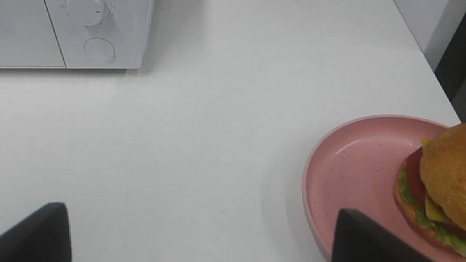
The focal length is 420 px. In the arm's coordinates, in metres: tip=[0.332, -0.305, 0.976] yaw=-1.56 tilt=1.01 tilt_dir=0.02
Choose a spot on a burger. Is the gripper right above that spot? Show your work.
Burger: at (441, 193)
Spot straight below the gripper: below the picture
Error right in the picture ≈ 0.189 m
Error up in the picture ≈ 0.110 m
Picture right, in the arm's axes = (cos(yaw), sin(yaw)) = (cos(-1.56), sin(-1.56)) = (0.011, -1.000)
Picture up, in the arm's axes = (-sin(yaw), cos(yaw)) = (1.000, 0.011)
Move = error right · picture right + error up · picture up = 0.189 · (0.011, -1.000) + 0.110 · (1.000, 0.011) = (0.112, -0.188) m
Goal = tip + move = (0.332, -0.305) + (0.112, -0.188) = (0.444, -0.493) m
Distance to move = √(0.112² + (-0.188)²) = 0.219 m
Lined up (within 0.02 m)? 0.219 ≥ 0.02, so no
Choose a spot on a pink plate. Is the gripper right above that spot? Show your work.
Pink plate: at (352, 187)
Spot straight below the gripper: below the picture
Error right in the picture ≈ 0.147 m
Error up in the picture ≈ 0.147 m
Picture right, in the arm's axes = (cos(yaw), sin(yaw)) = (cos(-1.56), sin(-1.56)) = (0.011, -1.000)
Picture up, in the arm's axes = (-sin(yaw), cos(yaw)) = (1.000, 0.011)
Move = error right · picture right + error up · picture up = 0.147 · (0.011, -1.000) + 0.147 · (1.000, 0.011) = (0.149, -0.145) m
Goal = tip + move = (0.332, -0.305) + (0.149, -0.145) = (0.481, -0.450) m
Distance to move = √(0.149² + (-0.145)²) = 0.208 m
Lined up (within 0.02 m)? 0.208 ≥ 0.02, so no
